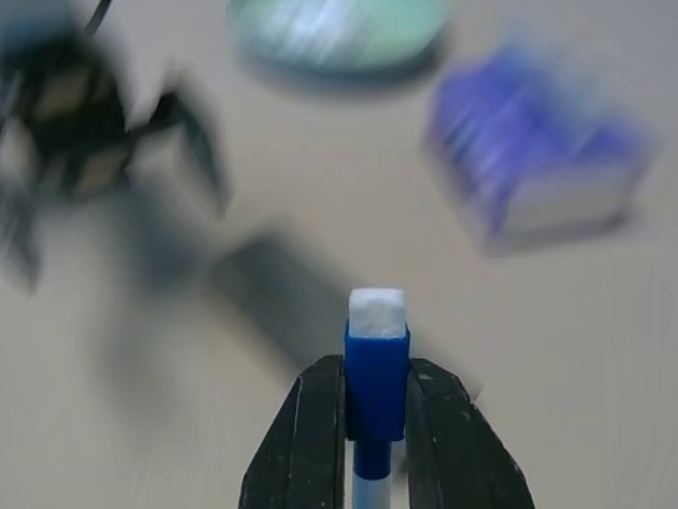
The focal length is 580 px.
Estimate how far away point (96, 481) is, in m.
0.269
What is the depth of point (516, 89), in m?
0.378
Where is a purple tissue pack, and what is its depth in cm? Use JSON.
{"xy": [541, 163], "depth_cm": 34.6}
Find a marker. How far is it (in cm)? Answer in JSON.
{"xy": [376, 329], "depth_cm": 11.7}
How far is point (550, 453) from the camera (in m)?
0.295
